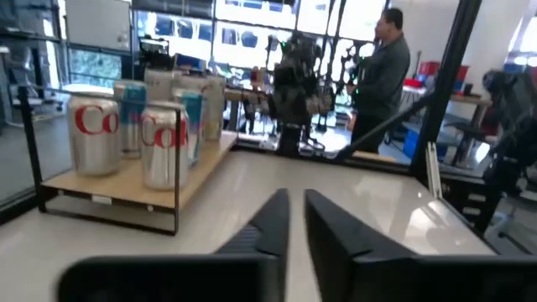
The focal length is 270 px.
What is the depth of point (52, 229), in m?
0.36
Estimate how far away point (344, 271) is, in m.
0.06
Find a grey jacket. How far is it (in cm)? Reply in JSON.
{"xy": [390, 64], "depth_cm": 175.1}
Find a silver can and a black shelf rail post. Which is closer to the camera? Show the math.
Silver can: pixel (129, 89), depth ≈ 45.4 cm
Black shelf rail post: pixel (454, 40), depth ≈ 65.7 cm
Comparison: 45.4 < 65.7
Closer to the camera: silver can
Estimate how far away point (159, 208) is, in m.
0.37
